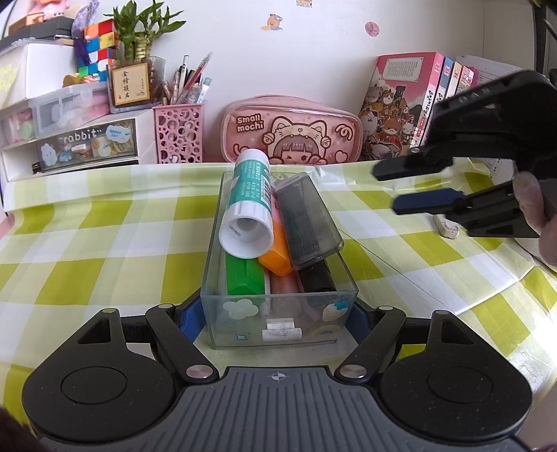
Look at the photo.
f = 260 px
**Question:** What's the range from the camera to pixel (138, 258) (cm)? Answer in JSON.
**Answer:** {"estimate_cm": 19.1}

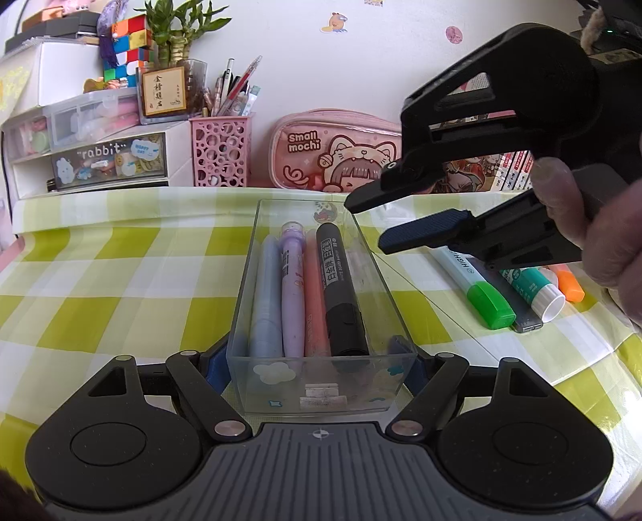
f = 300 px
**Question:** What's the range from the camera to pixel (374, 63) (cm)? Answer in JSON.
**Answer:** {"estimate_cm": 35.5}

